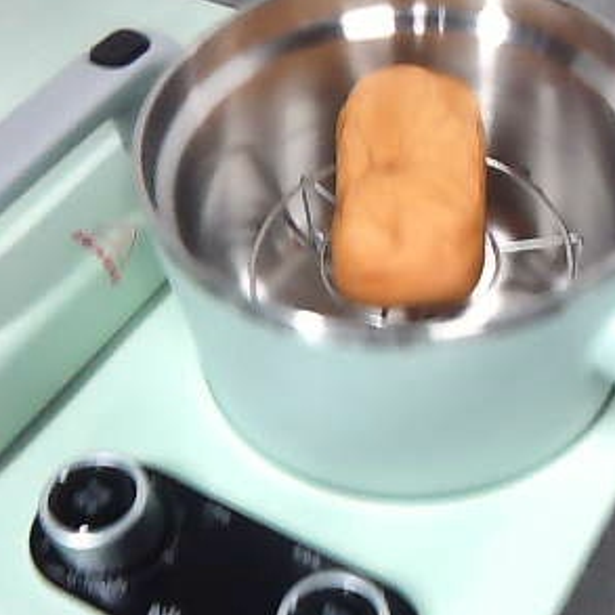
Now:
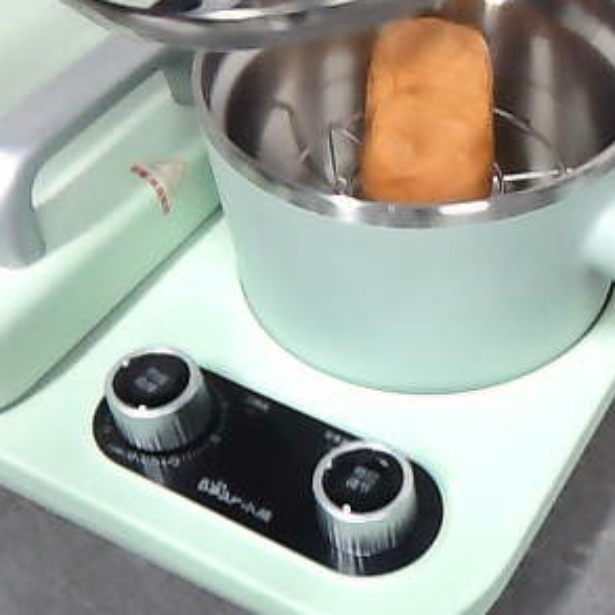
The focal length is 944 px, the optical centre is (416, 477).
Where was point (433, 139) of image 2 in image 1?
[414, 228]
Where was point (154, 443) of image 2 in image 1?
[97, 565]
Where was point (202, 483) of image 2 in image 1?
[152, 612]
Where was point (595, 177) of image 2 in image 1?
[603, 283]
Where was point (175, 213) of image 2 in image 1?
[124, 282]
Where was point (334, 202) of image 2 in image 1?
[297, 325]
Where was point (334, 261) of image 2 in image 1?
[299, 375]
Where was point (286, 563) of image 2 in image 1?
out of view
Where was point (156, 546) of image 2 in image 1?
out of view
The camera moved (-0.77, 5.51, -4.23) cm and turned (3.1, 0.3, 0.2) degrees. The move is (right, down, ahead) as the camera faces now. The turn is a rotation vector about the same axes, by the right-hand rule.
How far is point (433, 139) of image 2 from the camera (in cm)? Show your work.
Same point in image 1: (414, 228)
Lens distortion: small
With the camera's turn undone = (414, 228) rotated by (-3.1, -0.3, -0.2) degrees = (408, 282)
Parallax in y = 282 - 139 = 143 px
Pixels from centre = 282 - 477 = -195 px
Depth = (focal length · move down - pixels from centre · move ahead) / parallax = (944 · 5.51 - (-195) · (-4.23)) / 143 = (5201.44 - 824.85) / 143 = 4376.59 / 143 = 30.6 cm
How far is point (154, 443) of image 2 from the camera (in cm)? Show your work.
Same point in image 1: (97, 565)
Lens distortion: small
With the camera's turn undone = (97, 565) rotated by (-3.1, -0.3, -0.2) degrees = (90, 618)
Parallax in y = 618 - 443 = 175 px
Pixels from centre = 618 - 477 = 141 px
Depth = (focal length · move down - pixels from centre · move ahead) / parallax = (944 · 5.51 - 141 · (-4.23)) / 175 = (5201.44 - (-596.43)) / 175 = 5797.87 / 175 = 33.1 cm
